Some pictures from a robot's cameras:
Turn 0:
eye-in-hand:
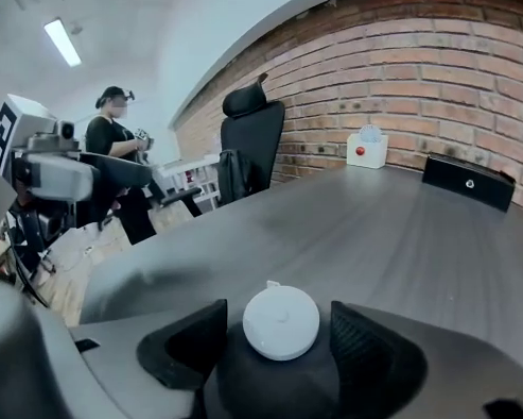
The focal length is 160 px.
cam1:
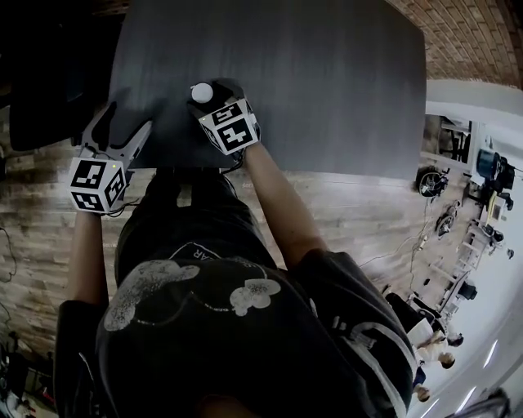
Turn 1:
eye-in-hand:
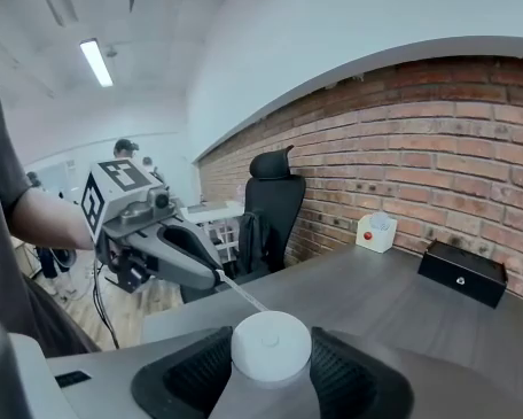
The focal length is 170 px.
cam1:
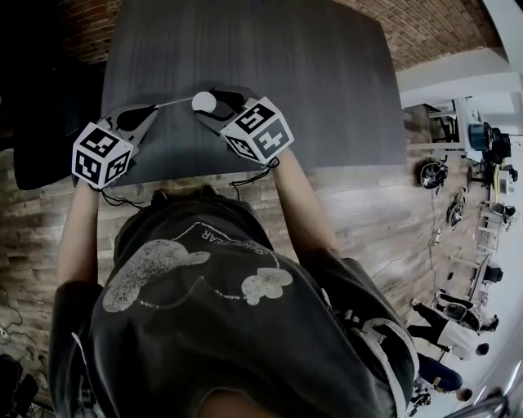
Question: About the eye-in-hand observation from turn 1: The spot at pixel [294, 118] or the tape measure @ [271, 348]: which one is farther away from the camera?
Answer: spot at pixel [294, 118]

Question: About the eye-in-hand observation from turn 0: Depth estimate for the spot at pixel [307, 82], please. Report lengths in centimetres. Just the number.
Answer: 61.2

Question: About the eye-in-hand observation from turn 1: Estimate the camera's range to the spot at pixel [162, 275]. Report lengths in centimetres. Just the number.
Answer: 16.5

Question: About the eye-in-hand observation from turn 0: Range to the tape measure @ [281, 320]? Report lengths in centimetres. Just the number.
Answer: 8.2

